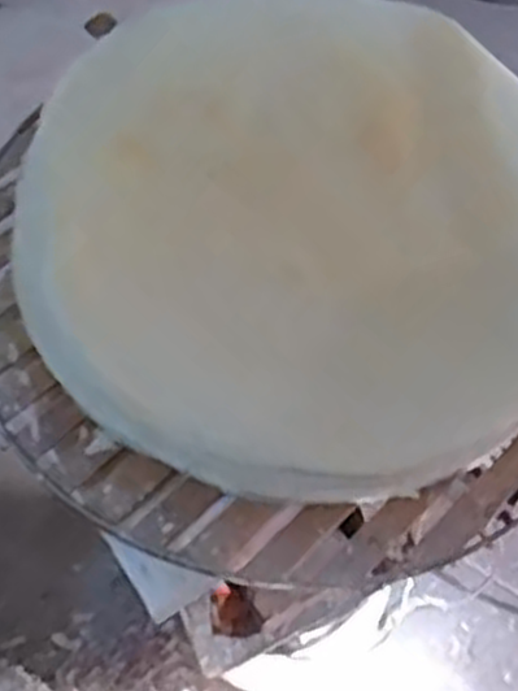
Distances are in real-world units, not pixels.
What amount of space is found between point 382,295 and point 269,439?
4.80 inches

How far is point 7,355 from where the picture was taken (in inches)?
26.12

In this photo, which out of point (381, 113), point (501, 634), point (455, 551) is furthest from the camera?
point (501, 634)

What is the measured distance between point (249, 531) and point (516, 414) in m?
0.176

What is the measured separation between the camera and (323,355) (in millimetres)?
607

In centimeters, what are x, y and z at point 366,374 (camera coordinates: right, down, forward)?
(6.6, 1.7, 60.2)

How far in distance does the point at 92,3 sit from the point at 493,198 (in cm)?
172.0

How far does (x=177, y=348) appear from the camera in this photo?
1.956 ft

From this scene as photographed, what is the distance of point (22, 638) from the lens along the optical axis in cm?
141.3

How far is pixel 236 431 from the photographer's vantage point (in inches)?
23.04

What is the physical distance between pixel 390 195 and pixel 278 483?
216 mm

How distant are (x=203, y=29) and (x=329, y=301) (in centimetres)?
24.2

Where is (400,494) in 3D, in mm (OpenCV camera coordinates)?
(86, 89, 600)

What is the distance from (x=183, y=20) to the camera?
72.4 centimetres

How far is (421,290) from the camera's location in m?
0.629

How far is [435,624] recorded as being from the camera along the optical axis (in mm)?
1409

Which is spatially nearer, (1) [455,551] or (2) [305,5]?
(1) [455,551]

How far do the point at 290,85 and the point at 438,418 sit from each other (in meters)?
0.271

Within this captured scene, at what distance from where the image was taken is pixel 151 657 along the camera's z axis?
4.580 ft

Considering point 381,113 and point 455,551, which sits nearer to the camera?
point 455,551

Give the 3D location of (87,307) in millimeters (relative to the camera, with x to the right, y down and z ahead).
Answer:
(-102, -23, 602)

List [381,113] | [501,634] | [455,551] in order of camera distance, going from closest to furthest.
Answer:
[455,551] → [381,113] → [501,634]
